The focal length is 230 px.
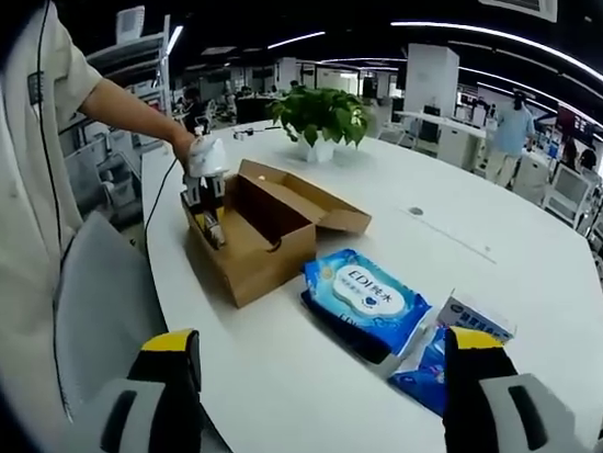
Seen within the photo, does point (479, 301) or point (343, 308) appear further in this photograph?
point (479, 301)

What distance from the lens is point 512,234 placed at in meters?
0.446

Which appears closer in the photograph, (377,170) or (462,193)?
(462,193)

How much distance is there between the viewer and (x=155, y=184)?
784 mm

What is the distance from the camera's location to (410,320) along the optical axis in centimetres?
24.8

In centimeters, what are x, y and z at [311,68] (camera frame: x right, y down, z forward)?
(19.0, -434.9, 529.5)

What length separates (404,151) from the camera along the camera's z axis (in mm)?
1010

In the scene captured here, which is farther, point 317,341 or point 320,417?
point 317,341

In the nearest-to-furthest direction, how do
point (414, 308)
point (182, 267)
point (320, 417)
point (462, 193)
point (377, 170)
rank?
point (320, 417) < point (414, 308) < point (182, 267) < point (462, 193) < point (377, 170)

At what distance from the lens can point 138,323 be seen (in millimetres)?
287

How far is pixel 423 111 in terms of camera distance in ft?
13.826

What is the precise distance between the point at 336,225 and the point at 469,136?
10.146ft

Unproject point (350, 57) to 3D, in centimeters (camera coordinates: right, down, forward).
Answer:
(119.2, -455.5, 489.9)

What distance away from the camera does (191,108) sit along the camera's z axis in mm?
4745

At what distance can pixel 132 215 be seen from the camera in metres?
2.002

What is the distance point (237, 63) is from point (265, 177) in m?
6.710

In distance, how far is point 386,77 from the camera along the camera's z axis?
16.089 feet

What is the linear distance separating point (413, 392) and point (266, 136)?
1351 mm

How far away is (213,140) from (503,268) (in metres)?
0.628

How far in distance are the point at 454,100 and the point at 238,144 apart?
5.683m

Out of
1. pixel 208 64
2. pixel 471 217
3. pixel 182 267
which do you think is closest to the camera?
pixel 182 267

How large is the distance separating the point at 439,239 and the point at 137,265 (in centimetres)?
65.5

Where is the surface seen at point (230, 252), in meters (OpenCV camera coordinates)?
(-0.139, 0.051, 0.436)
